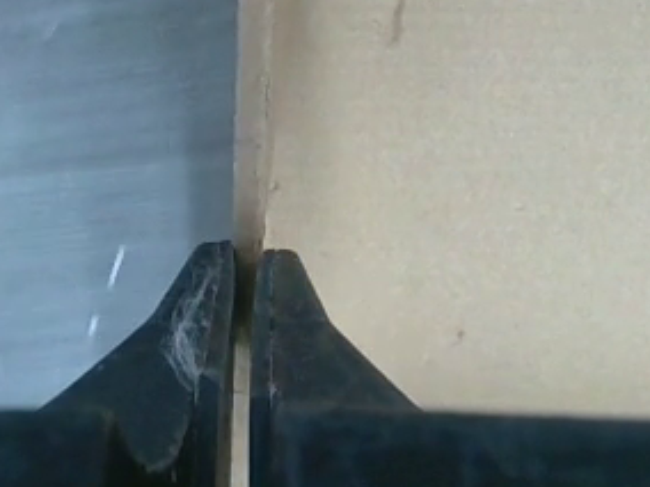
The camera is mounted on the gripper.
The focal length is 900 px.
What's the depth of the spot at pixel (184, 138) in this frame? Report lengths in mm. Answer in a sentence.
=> The camera is 195 mm from the spot at pixel (184, 138).
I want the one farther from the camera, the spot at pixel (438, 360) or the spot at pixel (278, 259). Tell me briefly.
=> The spot at pixel (438, 360), by depth.
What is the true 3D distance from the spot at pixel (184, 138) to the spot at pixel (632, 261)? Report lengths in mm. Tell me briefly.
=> approx 108 mm
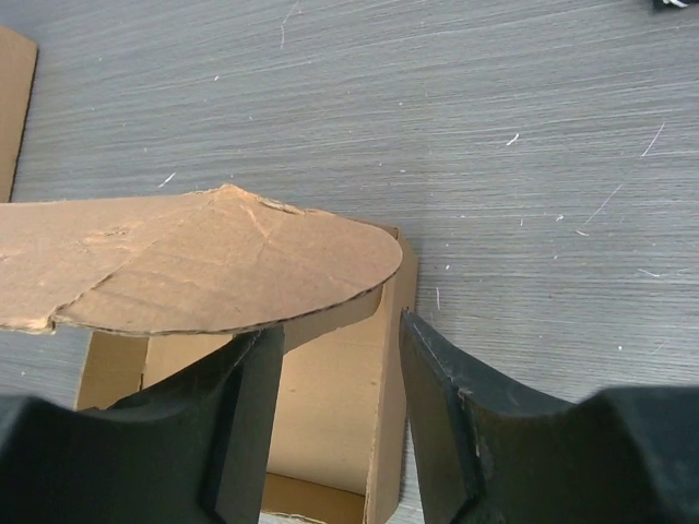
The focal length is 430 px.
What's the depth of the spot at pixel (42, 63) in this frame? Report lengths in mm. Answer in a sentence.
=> The camera is 587 mm from the spot at pixel (42, 63).
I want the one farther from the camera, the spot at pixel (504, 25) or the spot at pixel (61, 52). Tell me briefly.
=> The spot at pixel (61, 52), by depth.
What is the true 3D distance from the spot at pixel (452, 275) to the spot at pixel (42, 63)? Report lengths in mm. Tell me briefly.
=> approx 634 mm
